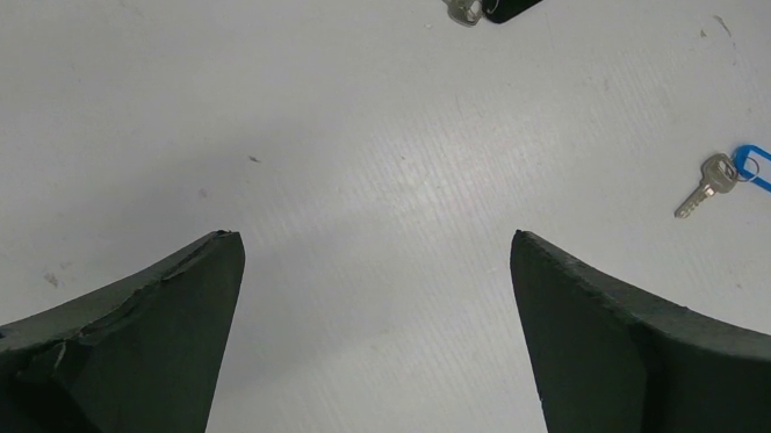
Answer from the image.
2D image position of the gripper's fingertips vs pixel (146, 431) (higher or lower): higher
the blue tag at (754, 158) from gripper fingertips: 316 mm
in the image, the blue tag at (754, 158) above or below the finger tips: above
